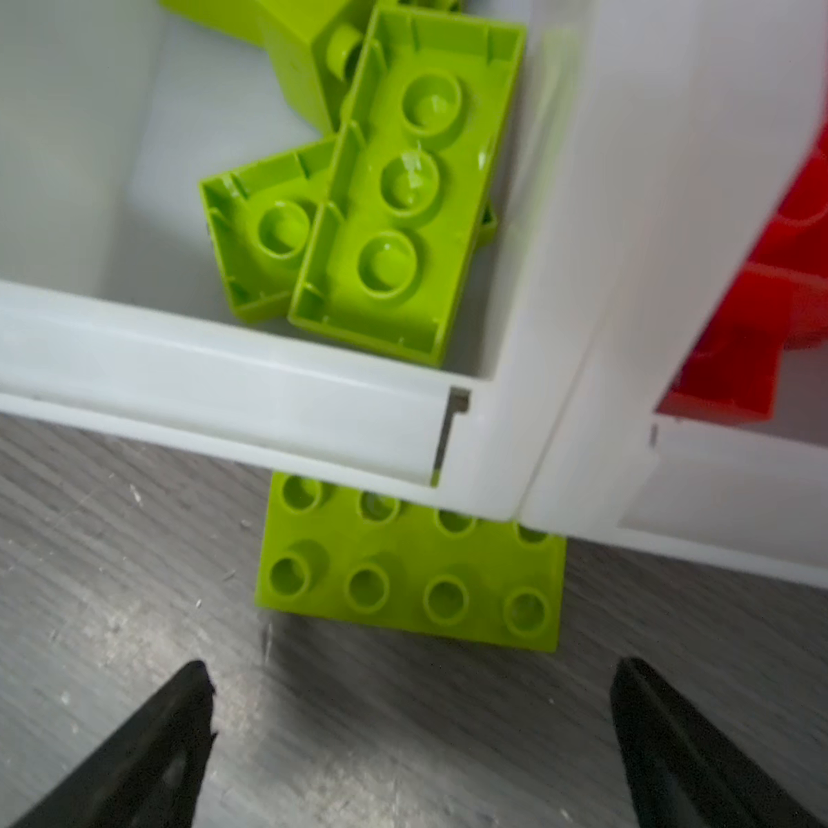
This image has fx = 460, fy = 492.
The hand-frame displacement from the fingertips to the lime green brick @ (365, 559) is 0.4 inches left, 0.8 inches up and 0.5 inches forward.
